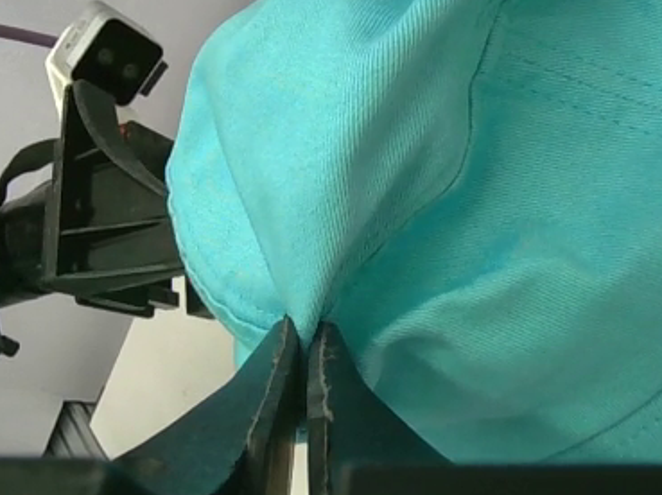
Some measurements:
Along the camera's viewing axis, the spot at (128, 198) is 31.6 cm out.
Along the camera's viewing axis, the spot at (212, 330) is 70.4 cm out.
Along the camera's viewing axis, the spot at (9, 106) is 71.6 cm out.
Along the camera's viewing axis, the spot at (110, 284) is 30.6 cm out.
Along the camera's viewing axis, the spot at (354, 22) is 14.1 cm out.
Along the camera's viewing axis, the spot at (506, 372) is 14.7 cm out.
